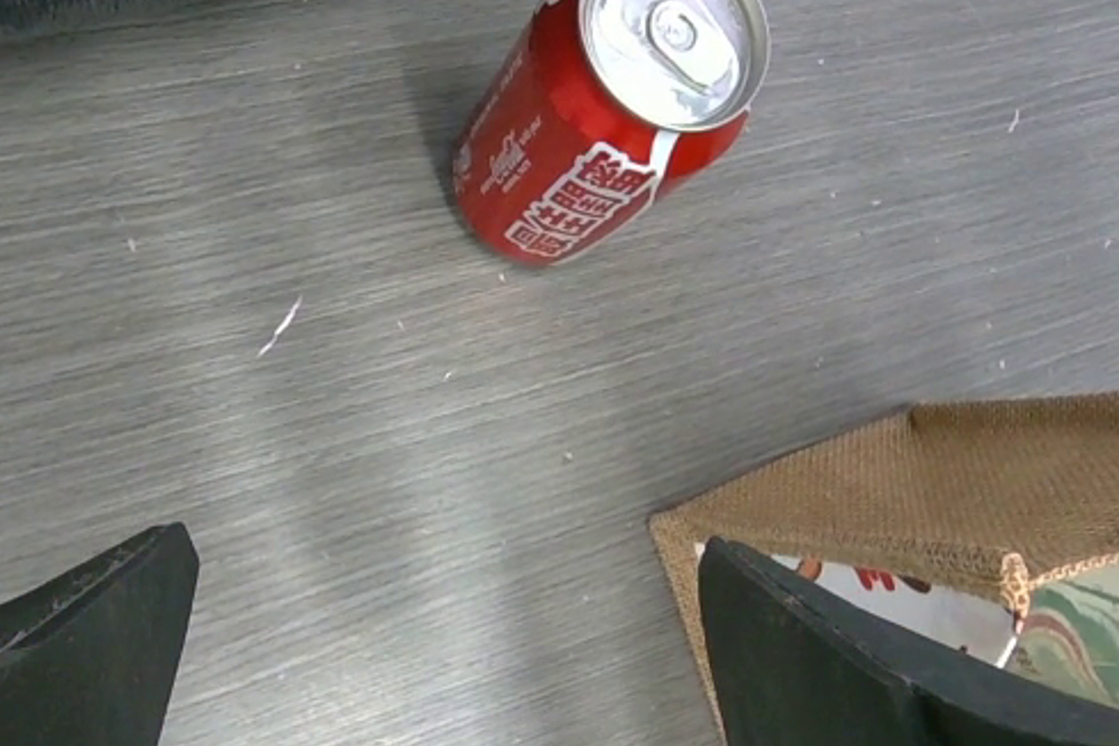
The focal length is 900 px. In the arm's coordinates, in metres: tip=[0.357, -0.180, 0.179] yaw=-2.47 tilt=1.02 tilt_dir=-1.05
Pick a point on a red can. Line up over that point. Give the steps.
Red can: at (607, 104)
Going straight down, the gripper lands at: (328, 551)
Gap right in the image ≈ 0.053 m
Gap up in the image ≈ 0.114 m
Image right, in the arm's axes = (cos(yaw), sin(yaw)) = (cos(-2.47), sin(-2.47)) = (-0.783, -0.622)
Image up, in the arm's axes = (-sin(yaw), cos(yaw)) = (0.622, -0.783)
Move = gap right × image right + gap up × image up = 0.053 × (-0.783, -0.622) + 0.114 × (0.622, -0.783) = (0.029, -0.122) m
New position = tip + move = (0.357, -0.180) + (0.029, -0.122) = (0.386, -0.302) m
Distance to move = √(0.029² + (-0.122)²) = 0.125 m
Lined up before moving (within 0.02 m)? 0.125 ≥ 0.02, so no
